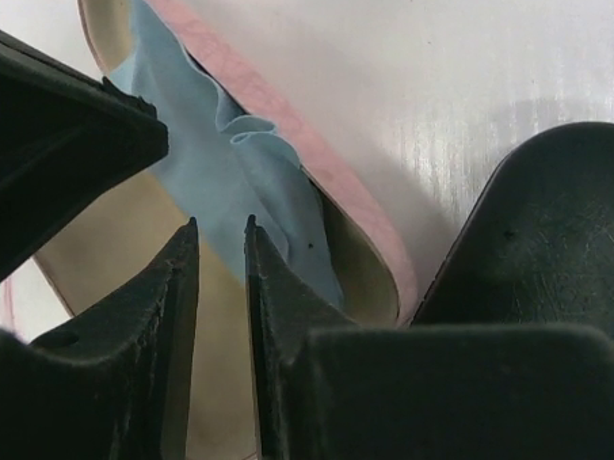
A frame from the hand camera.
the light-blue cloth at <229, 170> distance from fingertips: 2.6 centimeters
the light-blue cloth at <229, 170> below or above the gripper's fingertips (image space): above
